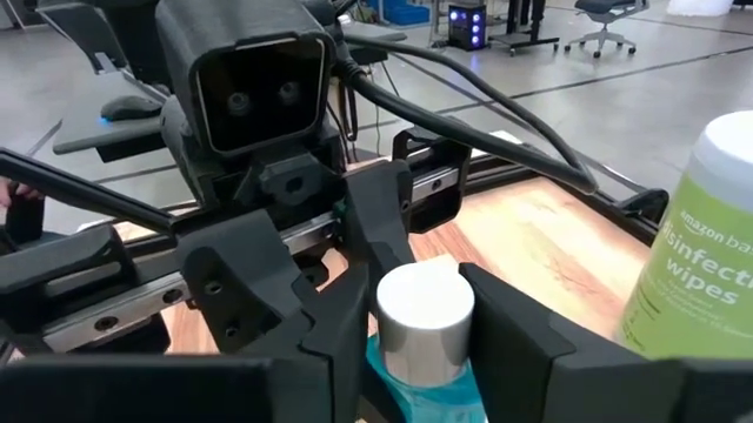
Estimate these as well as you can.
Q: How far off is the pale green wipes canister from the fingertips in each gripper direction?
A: 0.221 meters to the right, 0.110 meters down and 0.141 meters forward.
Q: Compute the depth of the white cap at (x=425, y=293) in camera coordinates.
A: 0.092 meters.
